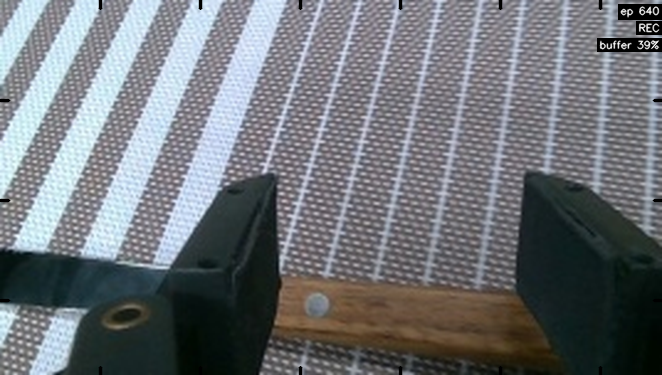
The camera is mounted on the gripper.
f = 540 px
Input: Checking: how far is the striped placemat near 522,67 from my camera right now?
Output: roughly 0.155 meters
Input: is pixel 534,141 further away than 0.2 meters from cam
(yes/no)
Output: no
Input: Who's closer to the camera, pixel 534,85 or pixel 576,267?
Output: pixel 576,267
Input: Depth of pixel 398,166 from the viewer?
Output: roughly 0.150 meters
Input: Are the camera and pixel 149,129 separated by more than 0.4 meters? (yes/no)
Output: no
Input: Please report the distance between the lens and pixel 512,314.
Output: roughly 0.102 meters
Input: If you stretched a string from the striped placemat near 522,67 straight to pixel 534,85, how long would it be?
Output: roughly 0.007 meters
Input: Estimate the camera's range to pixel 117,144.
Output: roughly 0.169 meters
